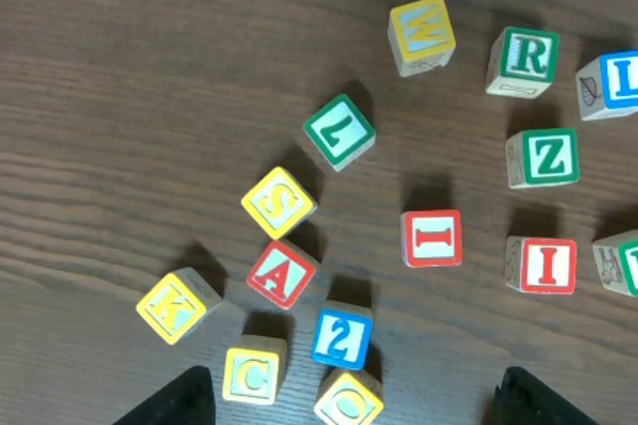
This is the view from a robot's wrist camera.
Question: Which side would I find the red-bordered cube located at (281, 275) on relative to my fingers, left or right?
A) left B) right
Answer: A

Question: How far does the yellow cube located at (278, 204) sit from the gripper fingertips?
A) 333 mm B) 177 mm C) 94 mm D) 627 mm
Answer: B

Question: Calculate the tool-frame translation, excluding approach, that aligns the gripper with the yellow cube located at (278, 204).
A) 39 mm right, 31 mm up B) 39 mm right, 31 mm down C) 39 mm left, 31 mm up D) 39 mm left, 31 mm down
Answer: D

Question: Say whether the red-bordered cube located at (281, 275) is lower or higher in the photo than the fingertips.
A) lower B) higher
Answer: B

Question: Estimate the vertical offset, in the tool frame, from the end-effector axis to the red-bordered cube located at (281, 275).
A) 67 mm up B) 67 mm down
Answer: B

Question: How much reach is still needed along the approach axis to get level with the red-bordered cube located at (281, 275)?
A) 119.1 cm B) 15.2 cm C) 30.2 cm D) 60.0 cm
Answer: B

